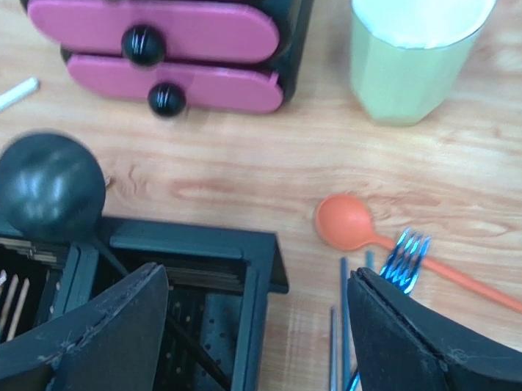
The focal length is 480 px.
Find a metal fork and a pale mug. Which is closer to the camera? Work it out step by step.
Metal fork: at (404, 262), depth ≈ 34.4 cm
Pale mug: at (423, 2), depth ≈ 30.9 cm
Compare the depths: 30.9 < 34.4
Closer to the camera: pale mug
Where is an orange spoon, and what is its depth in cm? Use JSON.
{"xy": [345, 227], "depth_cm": 35.0}
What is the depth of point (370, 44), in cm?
29.4
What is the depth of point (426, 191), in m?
0.365
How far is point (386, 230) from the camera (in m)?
0.358
